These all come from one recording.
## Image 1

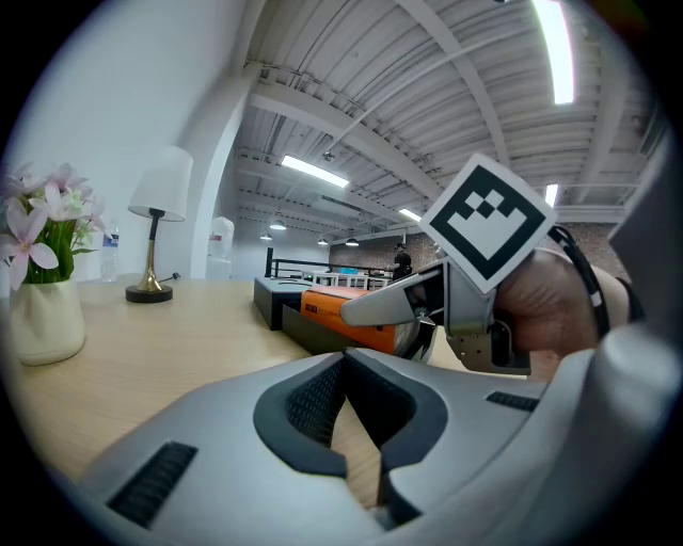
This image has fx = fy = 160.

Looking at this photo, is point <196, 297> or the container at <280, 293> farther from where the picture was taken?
Point <196, 297>
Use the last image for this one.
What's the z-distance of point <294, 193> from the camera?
Roughly 3.913 m
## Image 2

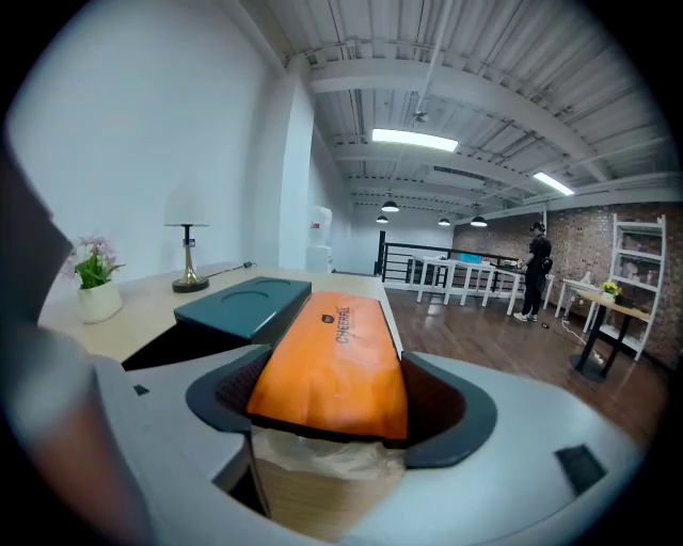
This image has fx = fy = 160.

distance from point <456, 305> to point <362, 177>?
Roughly 3.832 m
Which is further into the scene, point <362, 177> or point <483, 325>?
Point <362, 177>
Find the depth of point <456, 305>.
Roughly 2.371 m
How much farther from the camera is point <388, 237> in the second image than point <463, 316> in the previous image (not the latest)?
4.766 m
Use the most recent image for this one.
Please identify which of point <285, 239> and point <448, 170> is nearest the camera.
Point <285, 239>
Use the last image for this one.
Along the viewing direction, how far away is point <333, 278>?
Roughly 0.735 m
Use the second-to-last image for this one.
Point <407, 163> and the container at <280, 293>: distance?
Roughly 2.954 m
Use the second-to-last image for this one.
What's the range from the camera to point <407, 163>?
Roughly 2.266 m
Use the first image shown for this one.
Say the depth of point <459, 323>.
Roughly 0.086 m
